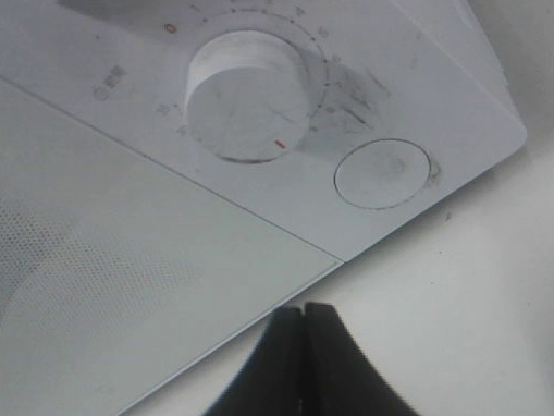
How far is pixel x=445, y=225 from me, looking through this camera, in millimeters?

It's roughly 228 mm from the lens.

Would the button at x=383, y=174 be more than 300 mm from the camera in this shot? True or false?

False

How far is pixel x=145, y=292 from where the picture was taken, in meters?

The depth is 0.254 m.

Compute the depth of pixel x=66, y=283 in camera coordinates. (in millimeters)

It's roughly 247 mm from the lens.

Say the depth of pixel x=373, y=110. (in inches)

Somewhere near 7.0 in.

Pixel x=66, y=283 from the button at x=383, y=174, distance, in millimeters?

It's about 148 mm.

